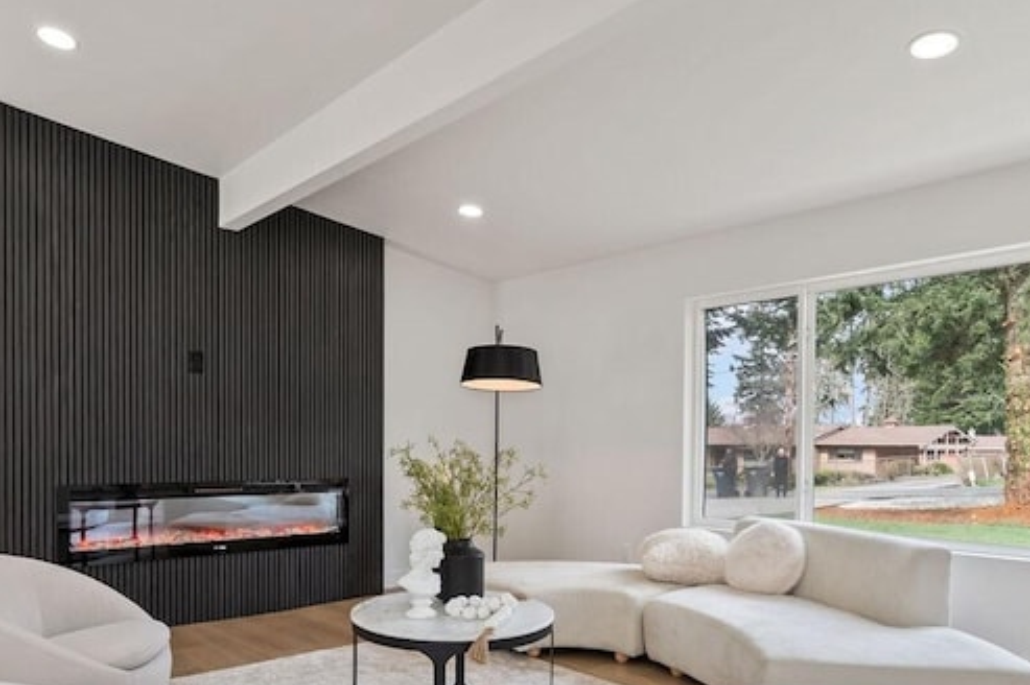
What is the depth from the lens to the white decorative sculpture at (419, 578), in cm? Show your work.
Edge pixels: (426, 527), (415, 619)
Physical size across the view: about 36.4 cm
Apparent size = sqrt((426 - 415)^2 + (619 - 527)^2) = 93 px
Focal length: about 710 px
Distance from the camera = focal length * physical size / apparent size = 710 * 36.4 / 93 = 277.9 cm
